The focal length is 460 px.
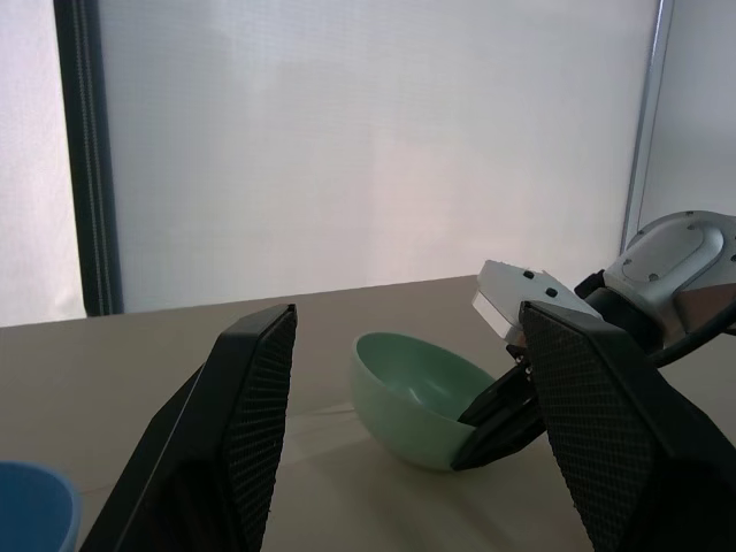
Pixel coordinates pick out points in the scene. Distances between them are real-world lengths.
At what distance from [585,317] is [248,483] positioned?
6.5 cm

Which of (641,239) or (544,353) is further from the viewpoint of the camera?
(641,239)

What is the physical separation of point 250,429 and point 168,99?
0.828 m

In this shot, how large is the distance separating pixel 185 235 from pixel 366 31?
0.509m

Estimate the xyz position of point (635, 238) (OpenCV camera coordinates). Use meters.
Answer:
(0.163, -0.024, 0.275)

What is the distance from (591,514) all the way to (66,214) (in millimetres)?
829

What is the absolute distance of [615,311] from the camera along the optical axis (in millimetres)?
257

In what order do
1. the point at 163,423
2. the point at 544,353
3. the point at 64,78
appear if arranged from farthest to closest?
the point at 64,78
the point at 544,353
the point at 163,423

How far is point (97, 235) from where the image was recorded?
2.426ft

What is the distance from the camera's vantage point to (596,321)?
82 millimetres

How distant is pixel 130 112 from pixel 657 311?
800 millimetres

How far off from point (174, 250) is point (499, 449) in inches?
27.49

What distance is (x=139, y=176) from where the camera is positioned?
76.7cm

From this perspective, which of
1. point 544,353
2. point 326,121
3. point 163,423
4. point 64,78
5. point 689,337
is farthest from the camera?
point 326,121

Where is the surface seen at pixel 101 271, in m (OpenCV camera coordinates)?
(-0.443, -0.010, 0.750)

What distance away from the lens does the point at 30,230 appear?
2.255 feet

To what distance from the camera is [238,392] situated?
0.215 feet

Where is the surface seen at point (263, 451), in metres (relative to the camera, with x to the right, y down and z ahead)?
(-0.017, 0.029, 0.075)

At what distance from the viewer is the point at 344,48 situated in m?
0.849

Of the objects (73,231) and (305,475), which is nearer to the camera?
(305,475)

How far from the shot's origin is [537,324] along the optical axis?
0.095 meters

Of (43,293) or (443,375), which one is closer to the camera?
(443,375)

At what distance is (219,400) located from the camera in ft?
0.212
